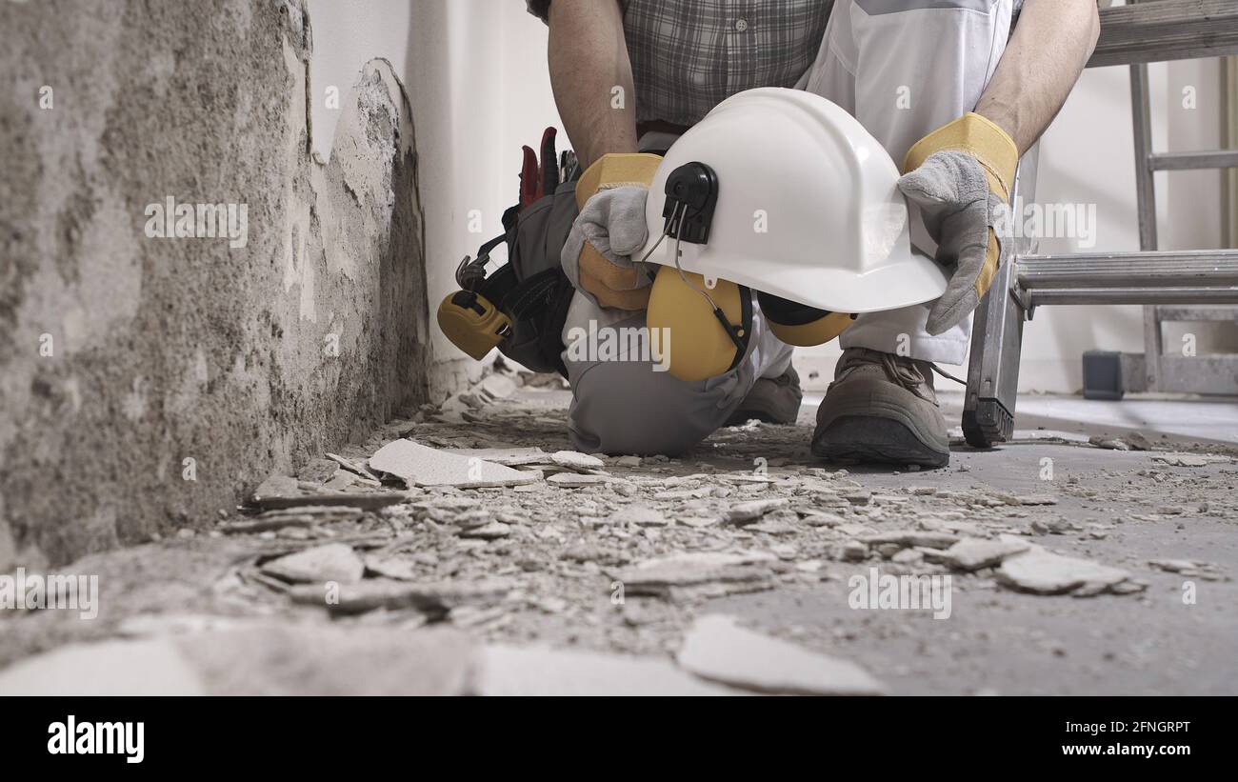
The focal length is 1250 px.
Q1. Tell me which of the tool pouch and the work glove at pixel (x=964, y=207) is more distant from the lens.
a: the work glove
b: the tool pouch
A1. b

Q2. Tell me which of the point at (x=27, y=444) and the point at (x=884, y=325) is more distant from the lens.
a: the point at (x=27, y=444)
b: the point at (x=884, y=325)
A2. b

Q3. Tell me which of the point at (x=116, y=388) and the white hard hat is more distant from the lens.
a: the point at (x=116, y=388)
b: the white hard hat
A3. b

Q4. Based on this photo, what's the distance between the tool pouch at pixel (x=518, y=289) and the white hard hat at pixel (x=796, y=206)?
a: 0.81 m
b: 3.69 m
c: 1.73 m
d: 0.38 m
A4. d

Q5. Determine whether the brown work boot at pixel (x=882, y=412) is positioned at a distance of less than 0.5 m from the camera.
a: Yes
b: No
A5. b

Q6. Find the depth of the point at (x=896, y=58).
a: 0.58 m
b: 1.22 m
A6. b

